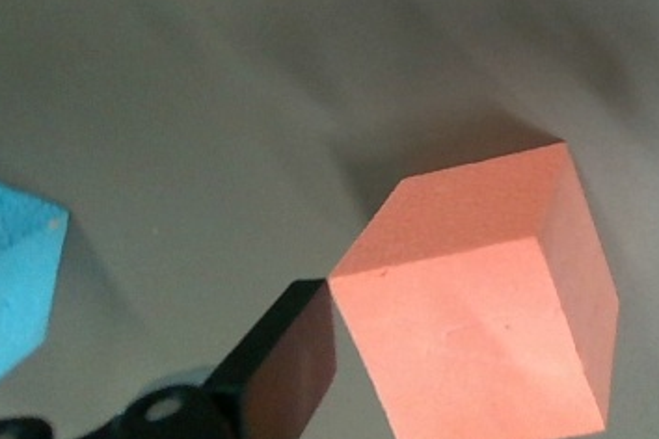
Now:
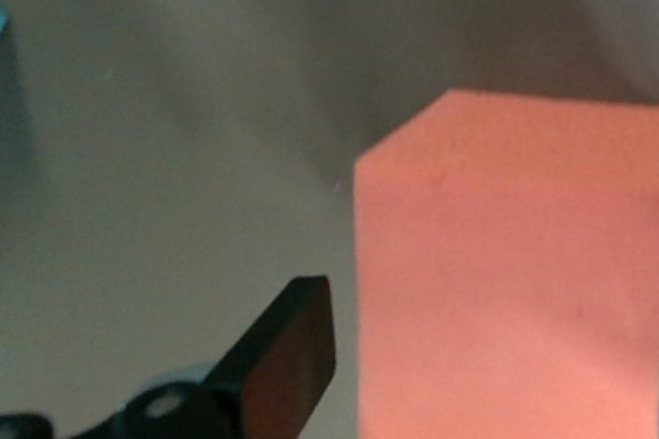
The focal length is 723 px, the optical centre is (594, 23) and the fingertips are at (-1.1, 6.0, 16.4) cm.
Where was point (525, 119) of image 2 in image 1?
[453, 191]
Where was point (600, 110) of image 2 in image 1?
[509, 164]
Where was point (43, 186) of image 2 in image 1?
[138, 322]
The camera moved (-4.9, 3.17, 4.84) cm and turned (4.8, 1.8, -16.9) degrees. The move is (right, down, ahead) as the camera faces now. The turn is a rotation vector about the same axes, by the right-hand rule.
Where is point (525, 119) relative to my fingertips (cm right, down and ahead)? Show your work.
Same point in image 1: (453, 191)
Lens distortion: small
With the camera's turn undone = (453, 191) rotated by (-4.8, -1.8, 16.9) degrees = (373, 203)
Parallax in x = 373 - 525 = -152 px
Pixels from centre = 373 - 594 = -221 px
Depth = (focal length · move right - pixels from centre · move ahead) / parallax = (723 · (-4.9) - (-221) · 4.84) / (-152) = (-3542.7 - (-1069.64)) / (-152) = -2473.06 / (-152) = 16.3 cm
Right of the camera = (x - centre x) · depth / focal length = (525 - 594) · 16.3 / 723 = -1.6 cm
Down from the camera = (y - centre y) · depth / focal length = (119 - 23) · 16.3 / 723 = 2.2 cm
Offset = (right, down, depth) - fingertips = (-1.6, 2.2, 16.3) - (-1.1, 6.0, 16.4) = (-0.5, -3.8, -0.1) cm
Between the fingers? no
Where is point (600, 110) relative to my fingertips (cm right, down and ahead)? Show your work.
Same point in image 1: (509, 164)
Lens distortion: small
With the camera's turn undone = (509, 164) rotated by (-4.8, -1.8, 16.9) degrees = (437, 193)
Parallax in x = 437 - 600 = -163 px
Pixels from centre = 437 - 594 = -157 px
Depth = (focal length · move right - pixels from centre · move ahead) / parallax = (723 · (-4.9) - (-157) · 4.84) / (-163) = (-3542.7 - (-759.88)) / (-163) = -2782.82 / (-163) = 17.1 cm
Right of the camera = (x - centre x) · depth / focal length = (600 - 594) · 17.1 / 723 = 0.1 cm
Down from the camera = (y - centre y) · depth / focal length = (110 - 23) · 17.1 / 723 = 2.1 cm
Offset = (right, down, depth) - fingertips = (0.1, 2.1, 17.1) - (-1.1, 6.0, 16.4) = (1.2, -3.9, 0.7) cm
Between the fingers? no
